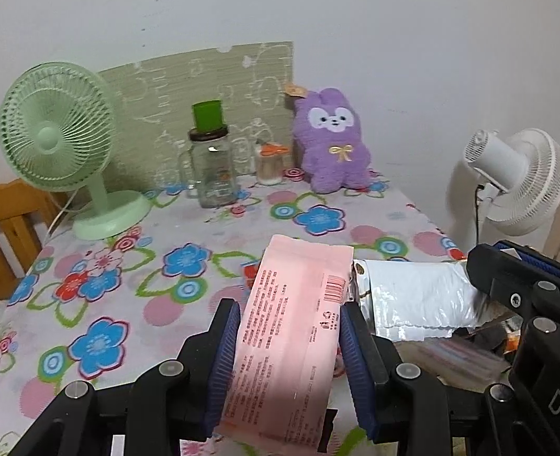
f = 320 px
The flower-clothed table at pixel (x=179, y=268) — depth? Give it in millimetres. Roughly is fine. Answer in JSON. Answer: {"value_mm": 443}
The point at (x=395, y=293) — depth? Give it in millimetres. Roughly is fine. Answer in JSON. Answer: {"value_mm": 115}
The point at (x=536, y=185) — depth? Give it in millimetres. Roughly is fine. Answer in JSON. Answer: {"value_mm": 565}
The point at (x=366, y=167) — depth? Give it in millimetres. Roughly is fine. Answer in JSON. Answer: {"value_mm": 609}
